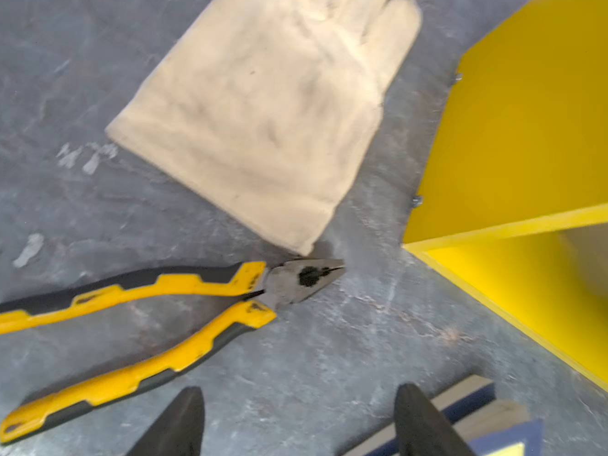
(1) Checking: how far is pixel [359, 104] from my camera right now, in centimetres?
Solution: ~22.8 centimetres
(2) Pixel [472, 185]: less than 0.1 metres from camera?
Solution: Nope
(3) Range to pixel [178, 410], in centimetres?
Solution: ~7.9 centimetres
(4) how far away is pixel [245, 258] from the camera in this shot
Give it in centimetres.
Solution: ~18.7 centimetres
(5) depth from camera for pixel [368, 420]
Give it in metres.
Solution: ~0.202 metres
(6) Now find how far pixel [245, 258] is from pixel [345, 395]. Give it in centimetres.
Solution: ~10.4 centimetres
